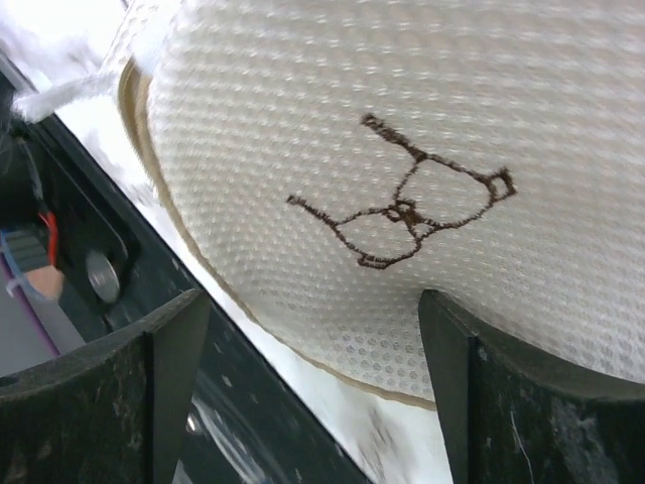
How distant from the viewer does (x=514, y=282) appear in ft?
0.42

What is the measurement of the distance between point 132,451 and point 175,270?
5.72 inches

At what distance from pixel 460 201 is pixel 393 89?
0.117 feet

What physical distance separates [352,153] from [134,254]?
0.17 meters

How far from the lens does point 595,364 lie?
0.12 m

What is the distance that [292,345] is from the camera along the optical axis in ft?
0.58

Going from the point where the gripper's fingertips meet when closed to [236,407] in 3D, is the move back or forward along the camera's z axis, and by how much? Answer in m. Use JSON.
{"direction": "forward", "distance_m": 0.083}

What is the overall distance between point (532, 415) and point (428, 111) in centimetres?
7.7

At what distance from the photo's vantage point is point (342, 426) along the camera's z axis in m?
0.19

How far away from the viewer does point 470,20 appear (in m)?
0.10

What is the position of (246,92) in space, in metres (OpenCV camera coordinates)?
(-0.022, -0.043, 0.127)

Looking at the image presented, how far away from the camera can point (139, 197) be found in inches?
9.11

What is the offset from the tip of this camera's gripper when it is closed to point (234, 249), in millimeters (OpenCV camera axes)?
(-27, -17, 6)

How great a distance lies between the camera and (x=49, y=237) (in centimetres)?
28.1

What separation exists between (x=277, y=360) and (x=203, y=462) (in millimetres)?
108

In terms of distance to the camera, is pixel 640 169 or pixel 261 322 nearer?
pixel 640 169

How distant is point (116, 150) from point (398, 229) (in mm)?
171

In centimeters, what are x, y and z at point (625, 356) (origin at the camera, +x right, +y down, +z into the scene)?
(8.5, 3.2, 12.0)

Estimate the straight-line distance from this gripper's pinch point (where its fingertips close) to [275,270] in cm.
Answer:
1.6

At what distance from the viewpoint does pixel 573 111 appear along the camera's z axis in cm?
10.3

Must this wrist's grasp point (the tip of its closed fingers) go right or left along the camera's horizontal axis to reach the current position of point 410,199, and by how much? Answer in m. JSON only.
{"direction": "right", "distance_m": 0.029}

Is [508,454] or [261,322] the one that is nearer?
[508,454]

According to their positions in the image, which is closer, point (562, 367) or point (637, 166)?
point (562, 367)

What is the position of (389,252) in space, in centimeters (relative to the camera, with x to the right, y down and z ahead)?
(2.1, 0.3, 13.6)

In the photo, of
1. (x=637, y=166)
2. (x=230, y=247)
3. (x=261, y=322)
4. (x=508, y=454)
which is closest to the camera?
(x=508, y=454)

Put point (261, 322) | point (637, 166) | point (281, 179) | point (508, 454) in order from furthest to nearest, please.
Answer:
point (261, 322)
point (281, 179)
point (637, 166)
point (508, 454)

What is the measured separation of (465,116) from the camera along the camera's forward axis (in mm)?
112
